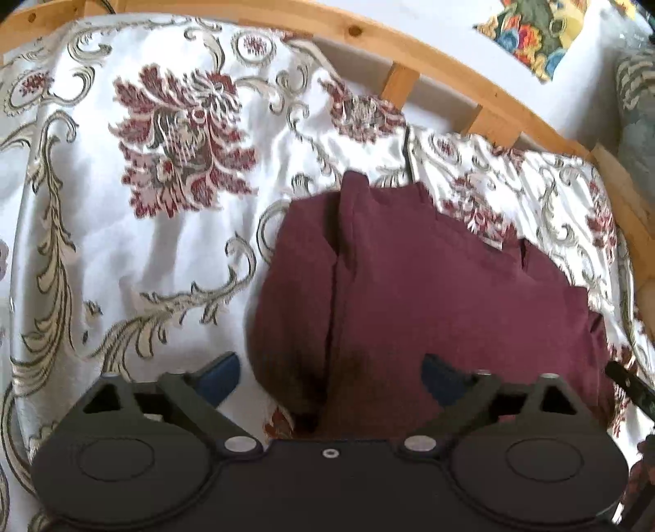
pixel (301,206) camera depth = 0.264 meters
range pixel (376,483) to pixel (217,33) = 0.432 meters
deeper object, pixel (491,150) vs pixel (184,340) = pixel (491,150)
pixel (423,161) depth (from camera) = 0.391 meters
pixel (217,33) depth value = 0.264 meters
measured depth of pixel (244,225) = 0.249 meters
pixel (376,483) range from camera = 0.048 meters
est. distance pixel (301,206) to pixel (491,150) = 0.440 meters
